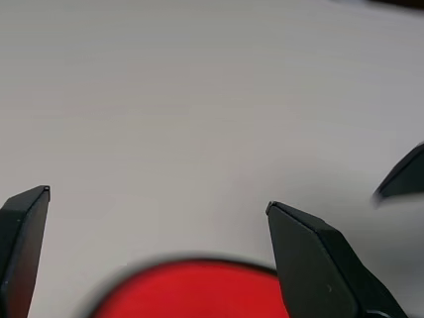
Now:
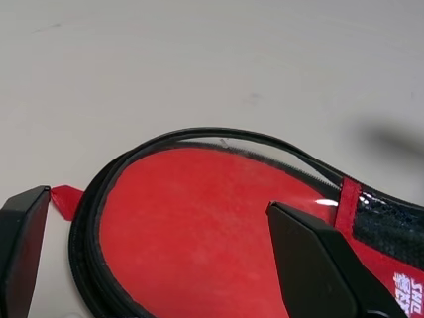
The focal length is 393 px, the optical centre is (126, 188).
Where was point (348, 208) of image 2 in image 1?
out of view
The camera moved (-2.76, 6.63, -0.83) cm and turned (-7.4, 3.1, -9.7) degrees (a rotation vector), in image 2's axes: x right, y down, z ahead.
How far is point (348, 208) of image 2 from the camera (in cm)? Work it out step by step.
Same point in image 1: out of view, so can't triangulate
Estimated depth ≈ 27.4 cm
